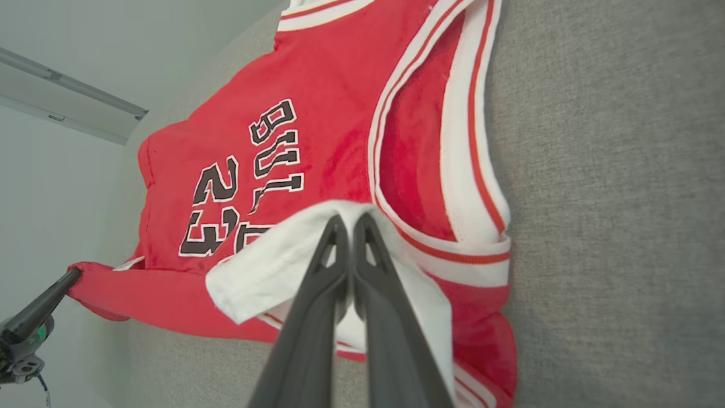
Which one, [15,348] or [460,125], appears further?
[15,348]

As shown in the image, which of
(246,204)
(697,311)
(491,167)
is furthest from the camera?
(246,204)

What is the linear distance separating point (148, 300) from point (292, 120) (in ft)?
0.677

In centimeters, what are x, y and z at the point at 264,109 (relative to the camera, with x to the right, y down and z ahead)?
(-7.9, -7.6, 26.1)

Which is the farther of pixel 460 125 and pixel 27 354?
pixel 27 354

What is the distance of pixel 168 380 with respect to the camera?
31.3 centimetres

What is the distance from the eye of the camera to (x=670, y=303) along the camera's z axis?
0.112 meters

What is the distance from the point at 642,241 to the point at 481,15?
12.1 centimetres

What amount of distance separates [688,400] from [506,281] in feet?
0.204

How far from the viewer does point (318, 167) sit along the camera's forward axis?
0.691ft

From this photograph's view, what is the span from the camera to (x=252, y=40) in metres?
0.322

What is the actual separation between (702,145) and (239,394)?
28.2 cm

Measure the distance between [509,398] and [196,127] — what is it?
13.47 inches

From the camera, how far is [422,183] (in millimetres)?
160

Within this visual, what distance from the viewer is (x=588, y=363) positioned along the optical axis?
0.402 ft

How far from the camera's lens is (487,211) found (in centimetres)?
14.5

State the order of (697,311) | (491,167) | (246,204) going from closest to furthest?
(697,311), (491,167), (246,204)

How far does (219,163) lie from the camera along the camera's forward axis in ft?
0.958

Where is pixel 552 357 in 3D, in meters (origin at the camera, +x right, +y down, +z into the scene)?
(0.070, 0.057, 0.129)

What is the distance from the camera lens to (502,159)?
150 mm

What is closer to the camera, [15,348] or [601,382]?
[601,382]

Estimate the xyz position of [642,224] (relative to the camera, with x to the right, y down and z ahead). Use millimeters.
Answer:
(96, 7, 119)

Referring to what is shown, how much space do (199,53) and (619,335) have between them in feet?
3.111
